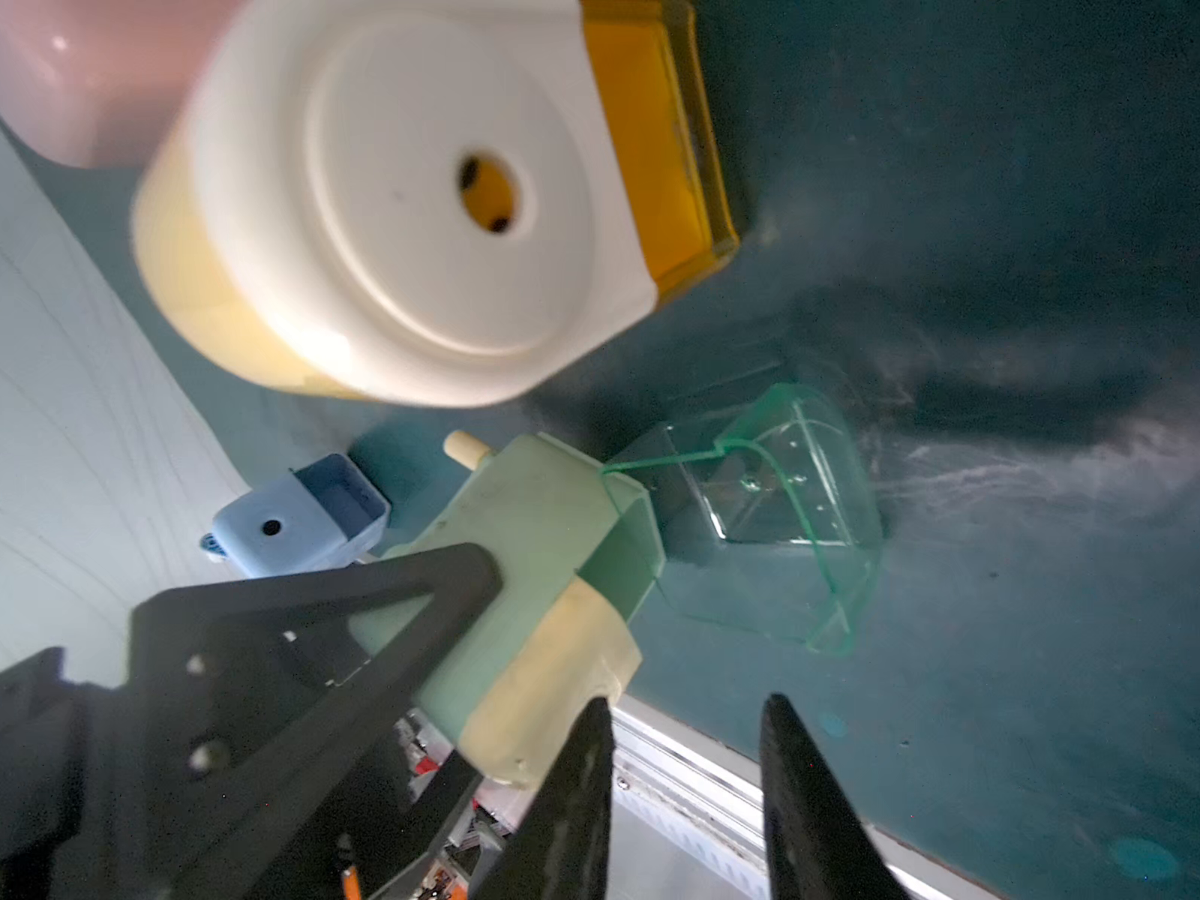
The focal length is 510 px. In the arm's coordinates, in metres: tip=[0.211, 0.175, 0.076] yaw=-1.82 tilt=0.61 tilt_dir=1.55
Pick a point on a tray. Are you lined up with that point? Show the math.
Tray: pixel (785, 529)
Where the gripper would land if lowered straight down: (814, 514)
Gap right in the image ≈ -0.008 m
Gap up in the image ≈ -0.009 m
Image right, in the arm's axes = (cos(yaw), sin(yaw)) = (cos(-1.82), sin(-1.82)) = (-0.247, -0.969)
Image up, in the arm's axes = (-sin(yaw), cos(yaw)) = (0.969, -0.247)
Move = gap right × image right + gap up × image up = -0.008 × (-0.247, -0.969) + (-0.009) × (0.969, -0.247) = (-0.007, 0.010) m
Goal = tip + move = (0.211, 0.175) + (-0.007, 0.010) = (0.204, 0.185) m
Length of the move = √((-0.007)² + 0.010²) = 0.012 m
Lined up (within 0.02 m)? 0.012 < 0.02, so yes
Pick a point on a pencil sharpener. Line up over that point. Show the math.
Pencil sharpener: pixel (534, 514)
Where the gripper would land if lowered straight down: (814, 514)
Gap right in the image ≈ -0.071 m
Gap up in the image ≈ -0.006 m
Image right, in the arm's axes = (cos(yaw), sin(yaw)) = (cos(-1.82), sin(-1.82)) = (-0.247, -0.969)
Image up, in the arm's axes = (-sin(yaw), cos(yaw)) = (0.969, -0.247)
Move = gap right × image right + gap up × image up = -0.071 × (-0.247, -0.969) + (-0.006) × (0.969, -0.247) = (0.012, 0.070) m
Goal = tip + move = (0.211, 0.175) + (0.012, 0.070) = (0.223, 0.245) m
Length of the move = √(0.012² + 0.070²) = 0.071 m
Lined up already (within 0.02 m)? 0.071 ≥ 0.02, so no
